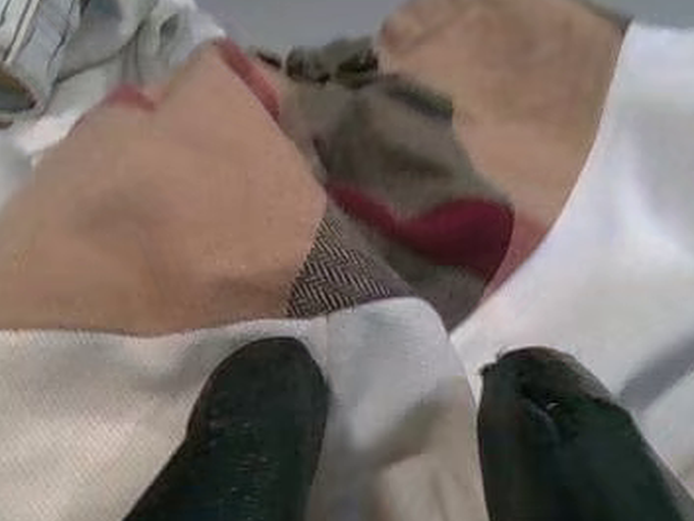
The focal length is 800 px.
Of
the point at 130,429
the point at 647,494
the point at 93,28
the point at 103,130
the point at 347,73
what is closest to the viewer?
the point at 647,494

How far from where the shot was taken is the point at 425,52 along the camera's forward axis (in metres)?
0.212

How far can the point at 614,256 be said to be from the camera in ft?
0.519

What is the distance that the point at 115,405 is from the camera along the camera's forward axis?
0.107 m

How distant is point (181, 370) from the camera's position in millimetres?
108

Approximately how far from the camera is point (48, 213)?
0.114 meters

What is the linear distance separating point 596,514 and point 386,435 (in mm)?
48

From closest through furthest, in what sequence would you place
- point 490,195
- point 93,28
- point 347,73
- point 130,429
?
point 130,429, point 490,195, point 347,73, point 93,28

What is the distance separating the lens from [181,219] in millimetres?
113

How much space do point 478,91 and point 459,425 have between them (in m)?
0.109

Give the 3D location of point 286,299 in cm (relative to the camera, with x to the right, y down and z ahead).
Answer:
(-0.8, 0.5, 10.9)

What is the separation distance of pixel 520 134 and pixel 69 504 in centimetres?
12.9

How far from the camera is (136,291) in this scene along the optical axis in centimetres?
10.9

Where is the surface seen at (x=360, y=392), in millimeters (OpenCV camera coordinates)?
(2, 18, 110)

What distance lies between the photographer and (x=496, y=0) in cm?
21.4

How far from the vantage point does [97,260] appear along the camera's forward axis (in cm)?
11.0

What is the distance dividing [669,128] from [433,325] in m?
0.093

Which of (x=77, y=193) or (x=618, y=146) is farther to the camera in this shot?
(x=618, y=146)

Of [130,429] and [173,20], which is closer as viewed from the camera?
[130,429]

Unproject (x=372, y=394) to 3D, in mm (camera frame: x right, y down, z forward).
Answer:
(3, 19, 110)

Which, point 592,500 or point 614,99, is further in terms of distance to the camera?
point 614,99

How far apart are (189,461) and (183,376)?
3.2 centimetres

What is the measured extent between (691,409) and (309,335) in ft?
0.254
